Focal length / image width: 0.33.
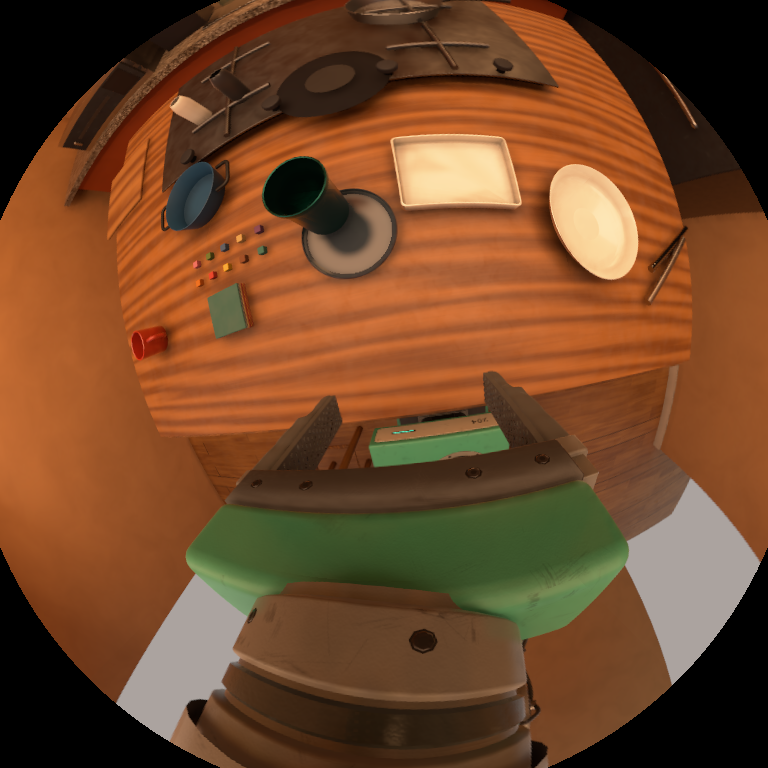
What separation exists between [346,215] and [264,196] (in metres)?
0.16

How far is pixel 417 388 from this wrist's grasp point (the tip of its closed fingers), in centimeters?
30.8

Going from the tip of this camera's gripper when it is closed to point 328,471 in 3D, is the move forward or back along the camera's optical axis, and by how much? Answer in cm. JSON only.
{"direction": "back", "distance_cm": 10.7}

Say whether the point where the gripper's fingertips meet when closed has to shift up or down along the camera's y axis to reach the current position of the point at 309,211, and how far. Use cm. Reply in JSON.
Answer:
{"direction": "up", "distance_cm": 24.1}

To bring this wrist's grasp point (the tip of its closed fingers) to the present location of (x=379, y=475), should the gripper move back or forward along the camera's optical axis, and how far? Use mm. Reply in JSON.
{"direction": "back", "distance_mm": 113}

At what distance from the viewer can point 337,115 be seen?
1.007 ft

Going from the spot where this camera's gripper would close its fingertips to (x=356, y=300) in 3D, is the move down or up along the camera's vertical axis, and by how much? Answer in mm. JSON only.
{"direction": "up", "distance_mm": 166}

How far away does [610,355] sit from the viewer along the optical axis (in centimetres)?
40.5

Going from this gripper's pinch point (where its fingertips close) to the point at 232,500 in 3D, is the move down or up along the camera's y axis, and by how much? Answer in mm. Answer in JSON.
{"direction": "down", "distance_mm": 28}

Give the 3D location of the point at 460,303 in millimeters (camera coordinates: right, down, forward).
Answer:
(138, -146, 425)

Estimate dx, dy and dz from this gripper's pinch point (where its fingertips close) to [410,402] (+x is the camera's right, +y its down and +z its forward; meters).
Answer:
(0.034, 0.026, 0.316)

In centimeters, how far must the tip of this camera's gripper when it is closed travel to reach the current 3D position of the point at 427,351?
29.4

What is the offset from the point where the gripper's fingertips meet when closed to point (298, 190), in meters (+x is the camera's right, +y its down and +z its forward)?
(-0.163, -0.336, 0.133)

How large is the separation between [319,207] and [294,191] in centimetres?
9.7

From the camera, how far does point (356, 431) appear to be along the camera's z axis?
1.51 meters

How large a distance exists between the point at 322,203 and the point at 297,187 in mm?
97

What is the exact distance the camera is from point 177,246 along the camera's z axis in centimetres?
43.7

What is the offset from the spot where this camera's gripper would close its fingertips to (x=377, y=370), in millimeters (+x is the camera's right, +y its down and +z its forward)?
(-32, -37, 302)

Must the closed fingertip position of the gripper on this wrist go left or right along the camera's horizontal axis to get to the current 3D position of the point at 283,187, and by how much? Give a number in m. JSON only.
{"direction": "left", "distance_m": 0.174}

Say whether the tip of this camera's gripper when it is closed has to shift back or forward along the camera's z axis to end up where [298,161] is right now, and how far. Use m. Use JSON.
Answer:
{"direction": "forward", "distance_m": 0.059}
